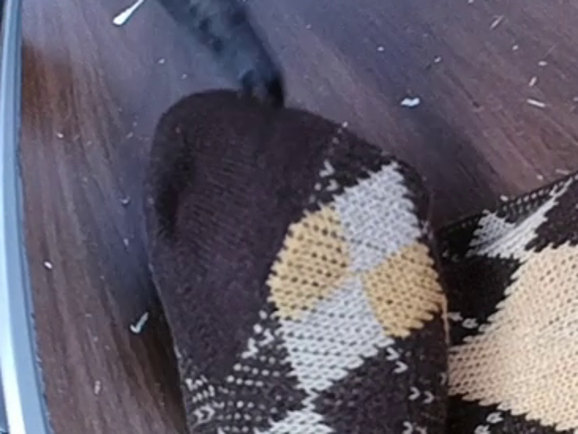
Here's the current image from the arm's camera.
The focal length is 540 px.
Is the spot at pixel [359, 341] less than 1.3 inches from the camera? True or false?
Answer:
false
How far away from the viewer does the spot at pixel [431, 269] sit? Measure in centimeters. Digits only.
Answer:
8.3
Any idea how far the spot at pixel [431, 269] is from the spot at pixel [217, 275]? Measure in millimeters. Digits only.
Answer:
34
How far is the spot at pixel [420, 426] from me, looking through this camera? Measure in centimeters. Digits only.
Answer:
7.3
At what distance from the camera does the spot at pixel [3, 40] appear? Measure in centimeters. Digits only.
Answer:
35.3
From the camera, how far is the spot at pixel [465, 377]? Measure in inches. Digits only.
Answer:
3.4
